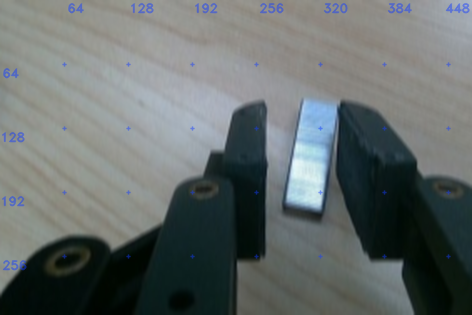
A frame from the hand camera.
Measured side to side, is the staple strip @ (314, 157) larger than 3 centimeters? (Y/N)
N
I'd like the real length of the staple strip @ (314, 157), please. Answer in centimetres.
3.3 centimeters
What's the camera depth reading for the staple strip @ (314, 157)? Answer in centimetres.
11.2 centimeters
